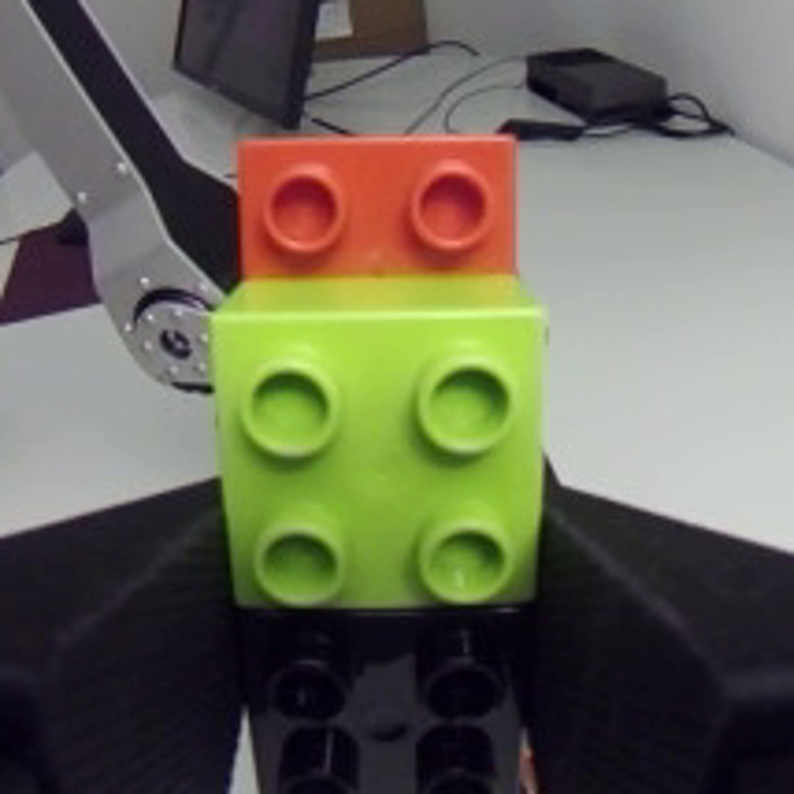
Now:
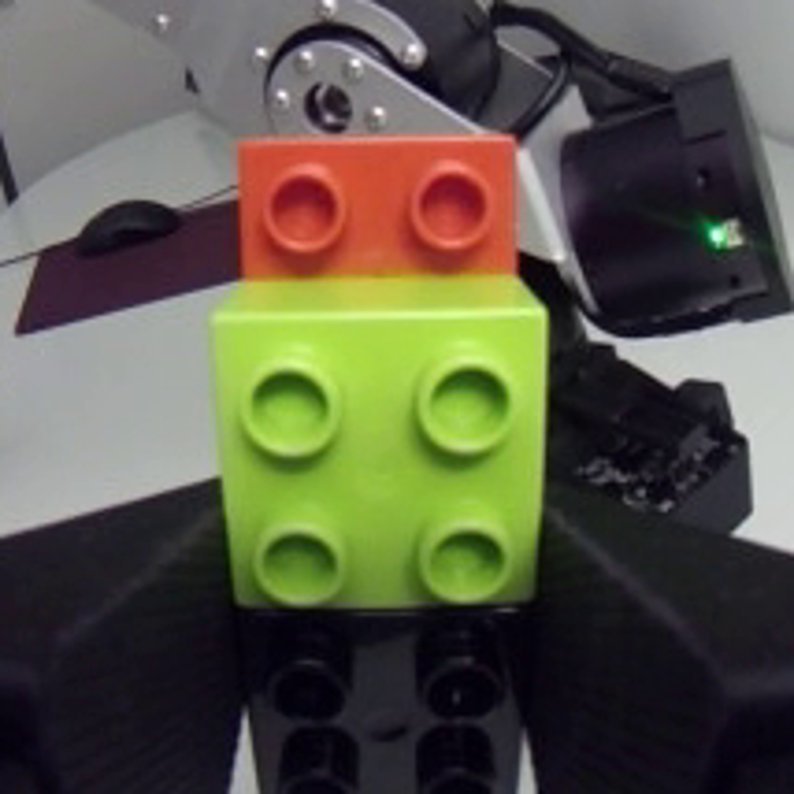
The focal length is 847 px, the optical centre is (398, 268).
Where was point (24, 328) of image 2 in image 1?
[3, 318]
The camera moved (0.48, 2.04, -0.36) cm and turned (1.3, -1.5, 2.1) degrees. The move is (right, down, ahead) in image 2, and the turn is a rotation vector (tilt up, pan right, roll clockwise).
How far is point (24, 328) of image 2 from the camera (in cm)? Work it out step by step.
Same point in image 1: (3, 318)
Lens distortion: too large to triangulate
Depth by eye ≈ 77.5 cm
